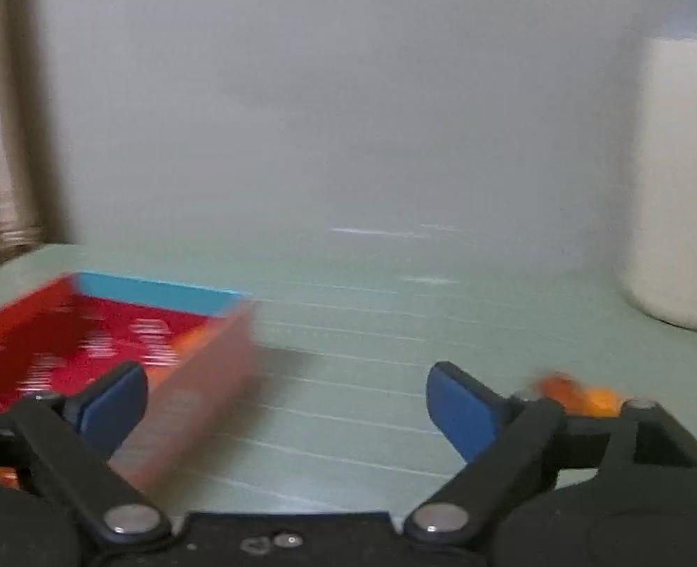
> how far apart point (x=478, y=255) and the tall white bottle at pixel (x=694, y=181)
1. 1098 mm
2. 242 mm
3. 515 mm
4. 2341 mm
2.
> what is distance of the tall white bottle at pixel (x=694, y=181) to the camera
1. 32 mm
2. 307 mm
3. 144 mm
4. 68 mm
2.
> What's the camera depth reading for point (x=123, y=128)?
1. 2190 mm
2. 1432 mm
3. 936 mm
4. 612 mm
4.
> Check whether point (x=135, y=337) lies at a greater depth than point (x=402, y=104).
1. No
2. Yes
1.
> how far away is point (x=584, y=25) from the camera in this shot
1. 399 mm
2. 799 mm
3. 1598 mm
1.
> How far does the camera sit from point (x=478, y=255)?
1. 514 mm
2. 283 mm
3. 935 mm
1.
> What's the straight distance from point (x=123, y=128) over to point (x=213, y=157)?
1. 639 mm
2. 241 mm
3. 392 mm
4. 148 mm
4.
